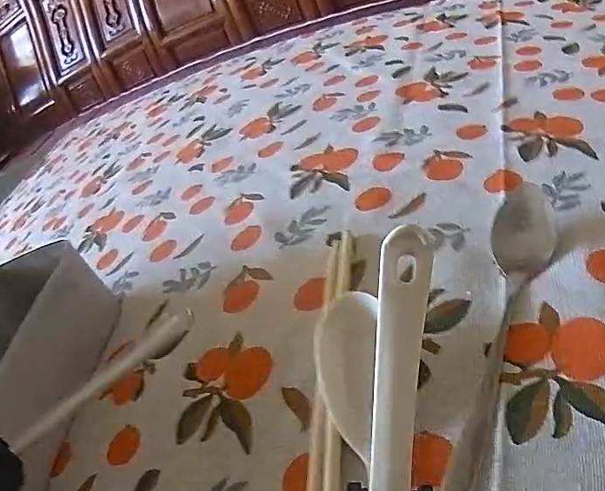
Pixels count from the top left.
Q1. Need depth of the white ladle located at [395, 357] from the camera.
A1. 5.4 inches

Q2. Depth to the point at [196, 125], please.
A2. 20.9 inches

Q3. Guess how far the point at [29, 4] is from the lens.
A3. 60.4 inches

